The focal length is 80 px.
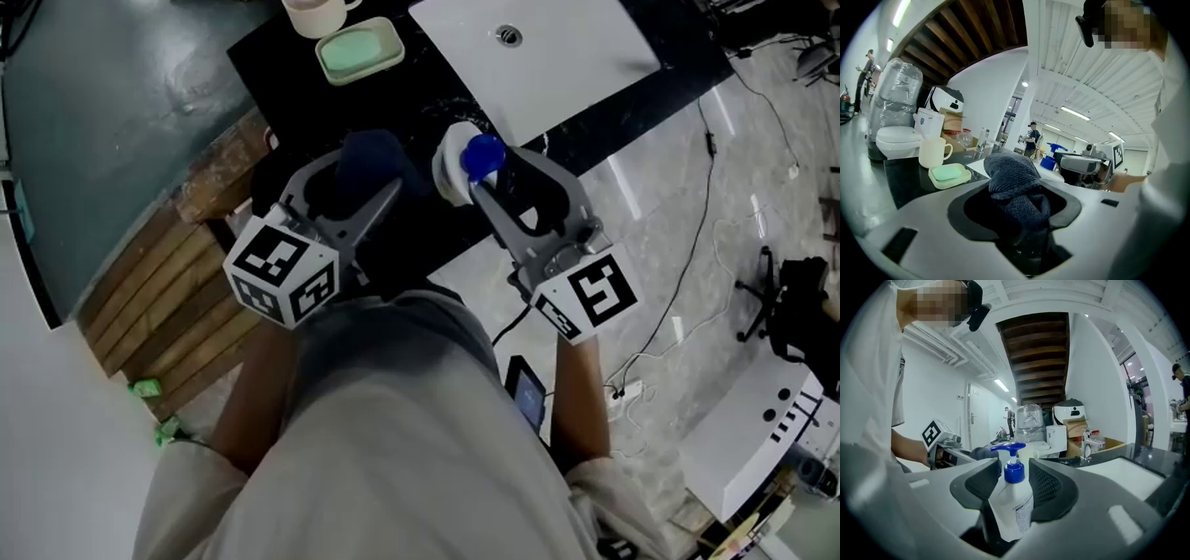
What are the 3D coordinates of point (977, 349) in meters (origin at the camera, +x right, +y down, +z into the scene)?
(-0.728, -1.385, 1.303)

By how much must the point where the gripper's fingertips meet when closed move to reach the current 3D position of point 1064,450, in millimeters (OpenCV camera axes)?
(660, 366, 820)

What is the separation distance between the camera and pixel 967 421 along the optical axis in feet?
6.597

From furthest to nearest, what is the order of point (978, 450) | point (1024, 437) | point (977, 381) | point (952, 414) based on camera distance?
point (977, 381), point (952, 414), point (1024, 437), point (978, 450)

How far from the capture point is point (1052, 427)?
1.059m

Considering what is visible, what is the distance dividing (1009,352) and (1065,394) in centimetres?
179.5

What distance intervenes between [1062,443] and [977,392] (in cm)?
255.9

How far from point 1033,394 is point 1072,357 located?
1.296 meters

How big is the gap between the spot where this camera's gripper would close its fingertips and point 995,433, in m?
3.311

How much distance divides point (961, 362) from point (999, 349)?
2.938 feet

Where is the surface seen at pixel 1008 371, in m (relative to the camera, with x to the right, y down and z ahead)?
(-0.152, -1.429, 2.327)

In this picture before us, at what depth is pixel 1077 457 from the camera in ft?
1.256

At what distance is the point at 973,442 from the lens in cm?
206.4

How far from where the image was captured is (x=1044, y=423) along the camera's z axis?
4.688 feet

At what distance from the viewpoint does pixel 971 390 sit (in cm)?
218.1

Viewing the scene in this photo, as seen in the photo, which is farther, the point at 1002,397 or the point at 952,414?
the point at 1002,397

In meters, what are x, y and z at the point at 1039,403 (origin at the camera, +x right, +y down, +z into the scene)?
(0.769, -0.426, 2.346)

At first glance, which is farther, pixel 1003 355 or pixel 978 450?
pixel 1003 355

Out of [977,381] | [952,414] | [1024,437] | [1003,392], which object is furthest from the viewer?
[1003,392]

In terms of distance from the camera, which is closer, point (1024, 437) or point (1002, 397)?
point (1024, 437)

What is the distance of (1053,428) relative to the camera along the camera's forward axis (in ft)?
3.352

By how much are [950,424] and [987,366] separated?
1.675 m

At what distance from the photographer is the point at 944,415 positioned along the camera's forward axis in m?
1.401

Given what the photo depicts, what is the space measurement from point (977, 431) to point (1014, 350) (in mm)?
2256

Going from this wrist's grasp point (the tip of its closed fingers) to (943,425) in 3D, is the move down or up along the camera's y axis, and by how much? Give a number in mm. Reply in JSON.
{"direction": "up", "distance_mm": 32}

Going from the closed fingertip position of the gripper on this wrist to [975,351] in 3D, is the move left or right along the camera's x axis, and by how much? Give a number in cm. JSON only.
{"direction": "left", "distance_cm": 77.2}

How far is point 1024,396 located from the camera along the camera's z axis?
2.297 metres
